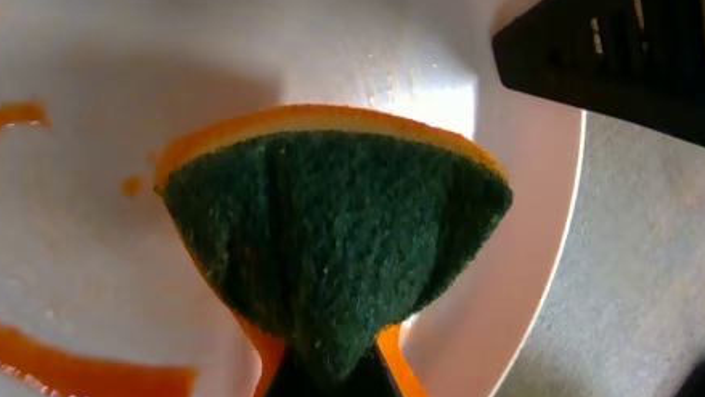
How much deeper does the spot at (628,301) sit in the image than the spot at (447,307), in inches?
=> 3
How much deeper does the spot at (676,315) sit in the image than the spot at (111,238), in inches?
=> 7
How much deeper does the spot at (652,323) sit in the image than the spot at (114,339), in inches?
=> 6
depth of the spot at (680,151)
In inches, please.
=> 11
Now find how far the spot at (447,307) is from the spot at (628,301). In inches, please.
=> 6
Tell me how far it is between the spot at (652,323) and the spot at (676,315). In inches, please.
=> 1
